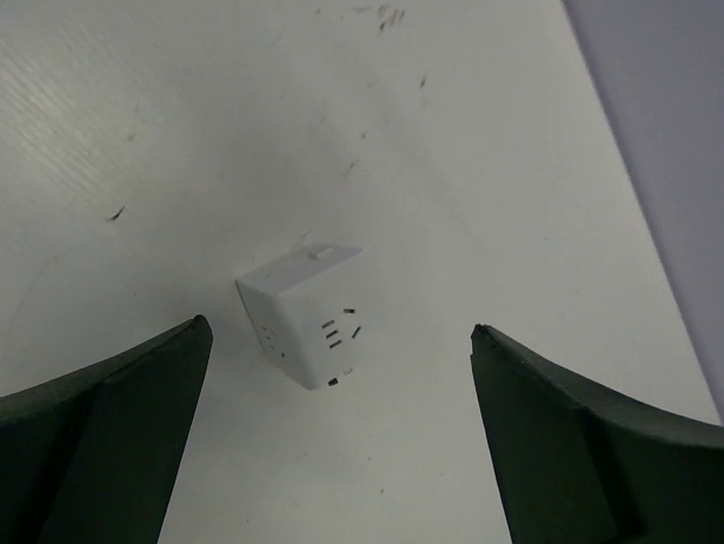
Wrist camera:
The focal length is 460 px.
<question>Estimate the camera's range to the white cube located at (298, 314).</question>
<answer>9.1 in</answer>
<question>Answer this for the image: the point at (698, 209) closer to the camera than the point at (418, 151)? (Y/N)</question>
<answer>N</answer>
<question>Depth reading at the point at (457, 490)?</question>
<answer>16.2 in</answer>
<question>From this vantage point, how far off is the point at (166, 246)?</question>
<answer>9.8 in</answer>
